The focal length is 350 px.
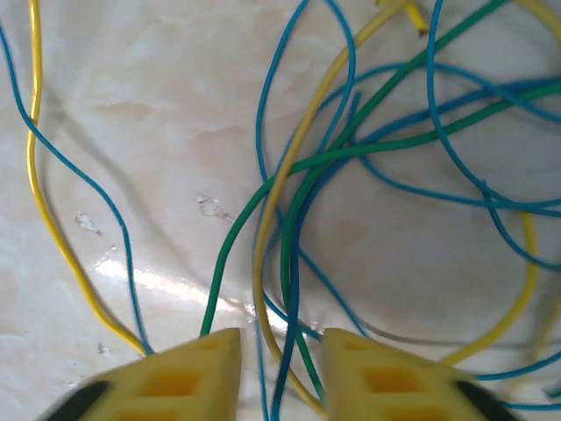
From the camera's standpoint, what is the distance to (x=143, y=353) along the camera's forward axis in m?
0.14

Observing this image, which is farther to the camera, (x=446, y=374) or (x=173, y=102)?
(x=173, y=102)

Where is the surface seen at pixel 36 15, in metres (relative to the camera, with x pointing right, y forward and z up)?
(-0.088, 0.123, 0.072)

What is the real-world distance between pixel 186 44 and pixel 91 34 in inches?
1.41

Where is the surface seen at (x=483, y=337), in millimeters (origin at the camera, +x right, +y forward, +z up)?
(71, 120, -43)

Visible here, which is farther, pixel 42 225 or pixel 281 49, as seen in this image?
pixel 42 225

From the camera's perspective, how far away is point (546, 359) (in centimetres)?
11.8

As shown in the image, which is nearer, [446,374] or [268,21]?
[446,374]

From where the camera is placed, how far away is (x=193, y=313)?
0.13 metres

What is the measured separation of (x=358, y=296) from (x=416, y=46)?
8.6 centimetres

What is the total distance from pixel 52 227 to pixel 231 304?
7.8 cm

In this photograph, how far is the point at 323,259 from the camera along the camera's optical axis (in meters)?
0.12

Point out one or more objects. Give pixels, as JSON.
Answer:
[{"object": "green strand", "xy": [302, 162]}, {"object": "yellow strand", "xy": [263, 237]}]

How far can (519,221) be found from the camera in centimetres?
11.3

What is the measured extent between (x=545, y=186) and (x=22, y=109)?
18.6cm

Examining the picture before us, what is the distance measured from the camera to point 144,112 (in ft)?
0.41

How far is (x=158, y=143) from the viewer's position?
12.5cm

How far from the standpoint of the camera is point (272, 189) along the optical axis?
0.12 m
